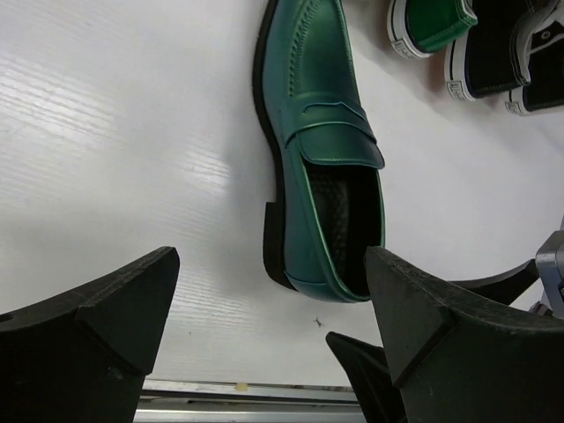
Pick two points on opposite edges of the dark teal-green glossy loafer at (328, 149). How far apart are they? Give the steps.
True size: about 9.3 cm
Endpoints: (273, 153), (376, 147)
Size in pixels = sqrt((376 - 273)^2 + (153 - 147)^2) = 103 px
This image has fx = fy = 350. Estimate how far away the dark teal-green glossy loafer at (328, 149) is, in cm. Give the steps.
Depth = focal length * true size / size in pixels = 350 * 9.3 / 103 = 31.6 cm
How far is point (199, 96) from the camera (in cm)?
28.4
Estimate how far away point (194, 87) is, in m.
0.281
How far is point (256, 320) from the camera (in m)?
0.337
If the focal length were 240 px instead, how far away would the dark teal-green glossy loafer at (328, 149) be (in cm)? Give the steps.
Depth = focal length * true size / size in pixels = 240 * 9.3 / 103 = 21.7 cm
